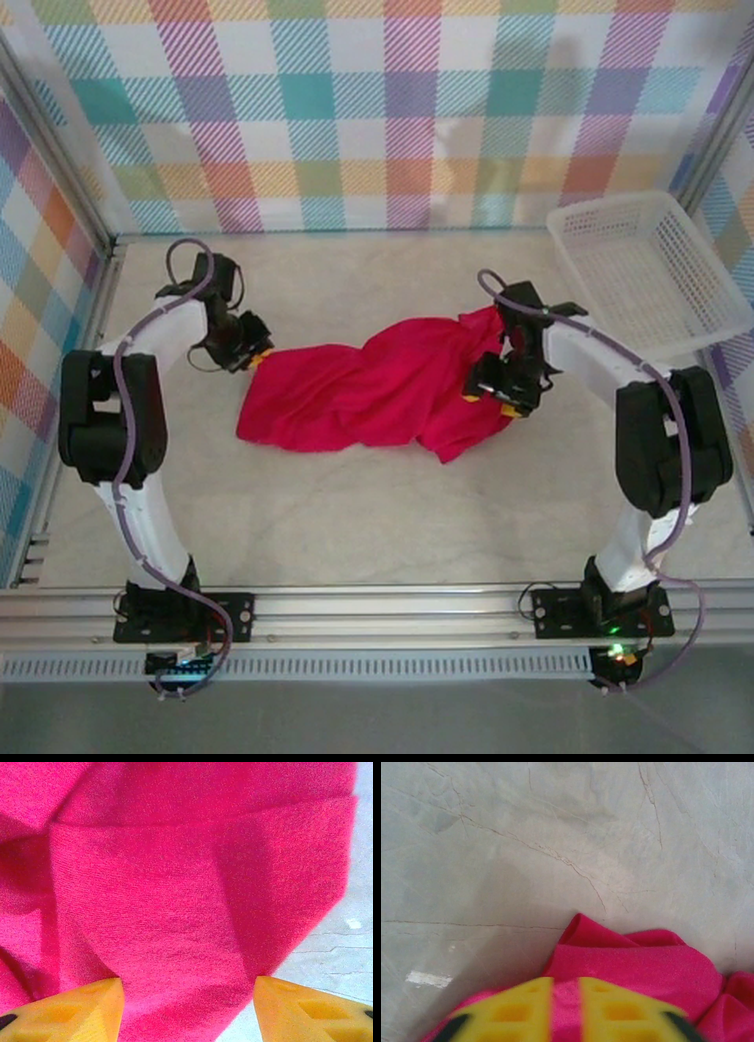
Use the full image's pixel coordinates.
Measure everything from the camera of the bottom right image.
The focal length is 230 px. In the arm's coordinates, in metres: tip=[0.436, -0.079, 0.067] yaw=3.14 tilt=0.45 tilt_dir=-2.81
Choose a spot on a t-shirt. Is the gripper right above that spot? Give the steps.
T-shirt: pixel (637, 965)
Spot straight below the gripper: (532, 941)
Error right in the picture ≈ 0.058 m
Error up in the picture ≈ -0.018 m
Picture right, in the arm's axes = (cos(yaw), sin(yaw)) = (cos(3.14), sin(3.14)) = (-1.000, 0.002)
Picture up, in the arm's axes = (-sin(yaw), cos(yaw)) = (-0.002, -1.000)
Move = error right × picture right + error up × picture up = 0.058 × (-1.000, 0.002) + (-0.018) × (-0.002, -1.000) = (-0.058, 0.018) m
Goal = tip + move = (0.436, -0.079) + (-0.058, 0.018) = (0.378, -0.061) m
Distance to move = √((-0.058)² + 0.018²) = 0.061 m
Lined up (within 0.02 m)? 0.061 ≥ 0.02, so no
